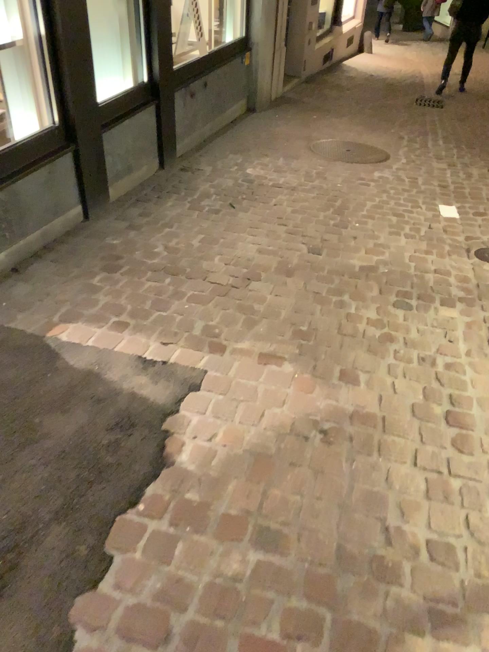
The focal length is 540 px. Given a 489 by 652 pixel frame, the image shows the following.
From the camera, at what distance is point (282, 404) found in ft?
6.06

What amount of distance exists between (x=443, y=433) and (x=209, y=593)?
3.13 feet

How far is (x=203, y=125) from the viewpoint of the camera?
4.63 meters

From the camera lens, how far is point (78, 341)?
2072 millimetres

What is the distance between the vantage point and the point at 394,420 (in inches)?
72.0

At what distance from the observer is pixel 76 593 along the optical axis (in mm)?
1247

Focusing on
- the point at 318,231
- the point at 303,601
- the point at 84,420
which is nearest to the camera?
the point at 303,601

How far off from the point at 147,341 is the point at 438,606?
1.32 m

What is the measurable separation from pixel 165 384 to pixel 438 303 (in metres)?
1.40

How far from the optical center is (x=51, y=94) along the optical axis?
2.68 m

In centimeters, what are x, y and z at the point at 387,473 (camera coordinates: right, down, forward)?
(43, 47, 162)

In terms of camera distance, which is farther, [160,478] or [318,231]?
[318,231]

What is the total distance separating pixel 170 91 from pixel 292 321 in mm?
2290

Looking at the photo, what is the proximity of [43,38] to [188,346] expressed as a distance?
169 cm

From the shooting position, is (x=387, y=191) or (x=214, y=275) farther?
(x=387, y=191)

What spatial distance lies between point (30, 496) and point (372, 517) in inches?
36.7

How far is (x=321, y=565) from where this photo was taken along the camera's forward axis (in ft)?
4.40

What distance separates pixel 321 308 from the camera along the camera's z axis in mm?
2422

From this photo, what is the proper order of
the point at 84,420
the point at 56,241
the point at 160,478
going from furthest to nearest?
the point at 56,241 > the point at 84,420 > the point at 160,478

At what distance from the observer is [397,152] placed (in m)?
4.77

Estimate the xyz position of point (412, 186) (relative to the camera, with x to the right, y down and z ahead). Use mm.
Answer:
(1267, -997, 4035)

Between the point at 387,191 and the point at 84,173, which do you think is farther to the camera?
the point at 387,191

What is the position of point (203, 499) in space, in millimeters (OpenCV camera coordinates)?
(-110, 497, 1486)
